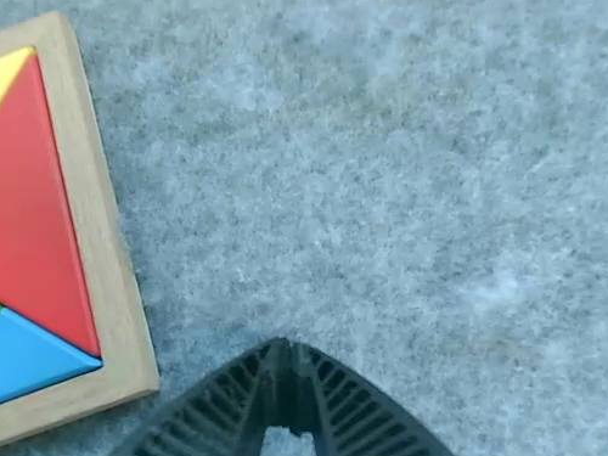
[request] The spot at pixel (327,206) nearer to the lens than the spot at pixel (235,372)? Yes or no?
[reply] no
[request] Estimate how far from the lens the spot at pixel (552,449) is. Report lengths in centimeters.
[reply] 12.7 cm
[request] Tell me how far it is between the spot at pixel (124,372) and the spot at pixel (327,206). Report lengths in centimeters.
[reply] 6.9 cm
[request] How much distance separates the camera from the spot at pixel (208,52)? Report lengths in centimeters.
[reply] 17.2 cm
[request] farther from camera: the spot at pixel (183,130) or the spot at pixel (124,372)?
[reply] the spot at pixel (183,130)
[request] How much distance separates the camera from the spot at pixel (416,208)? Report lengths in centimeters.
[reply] 14.8 cm
